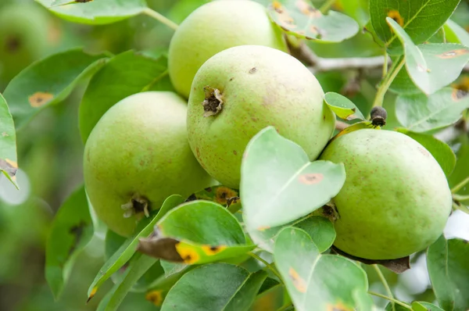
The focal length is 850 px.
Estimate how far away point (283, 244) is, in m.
0.330
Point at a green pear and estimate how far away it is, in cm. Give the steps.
Pixel: (253, 108)
Opposite edges: (187, 125), (320, 87)
Span in pixels = √((320 - 187)² + (125 - 87)²) = 138 px
Actual span ≈ 6.0 cm
Distance = focal length × actual span / span in pixels = 850 × 6.0 / 138 = 37.0 cm
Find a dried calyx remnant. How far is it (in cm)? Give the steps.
Pixel: (212, 101)
Opposite edges: (211, 115), (212, 87)
Span in pixels = √((212 - 211)² + (115 - 87)²) = 28 px
Actual span ≈ 1.2 cm
Distance = focal length × actual span / span in pixels = 850 × 1.2 / 28 = 36.4 cm
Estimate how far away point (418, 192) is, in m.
0.361
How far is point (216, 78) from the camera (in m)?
0.376
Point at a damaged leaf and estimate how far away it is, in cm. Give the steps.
Pixel: (197, 234)
Opposite edges: (141, 239), (242, 231)
Span in pixels = √((242 - 141)² + (239 - 231)²) = 101 px
Actual span ≈ 4.1 cm
Distance = focal length × actual span / span in pixels = 850 × 4.1 / 101 = 34.5 cm
